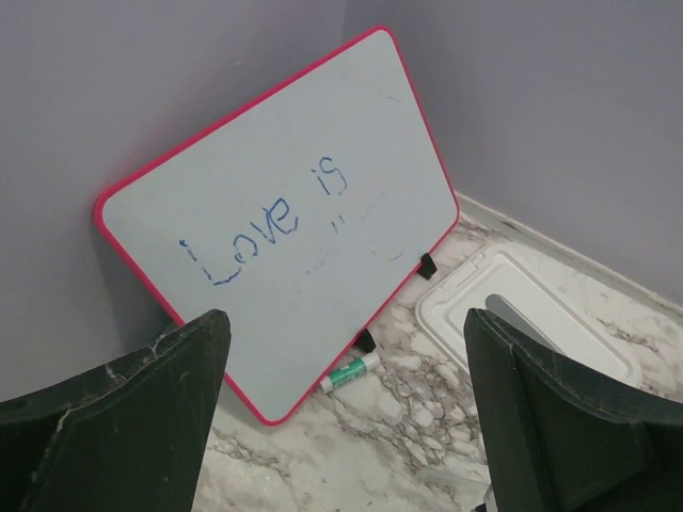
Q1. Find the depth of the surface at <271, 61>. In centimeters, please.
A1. Maybe 53 cm.

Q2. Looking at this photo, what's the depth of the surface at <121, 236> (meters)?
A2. The surface at <121, 236> sits about 0.40 m away.

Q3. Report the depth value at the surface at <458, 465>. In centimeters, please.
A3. The surface at <458, 465> sits about 53 cm away.

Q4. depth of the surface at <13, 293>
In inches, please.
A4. The camera is 14 in from the surface at <13, 293>.

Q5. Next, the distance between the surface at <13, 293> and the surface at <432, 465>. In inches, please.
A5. roughly 18 in

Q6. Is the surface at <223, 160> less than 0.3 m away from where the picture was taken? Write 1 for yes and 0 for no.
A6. 0

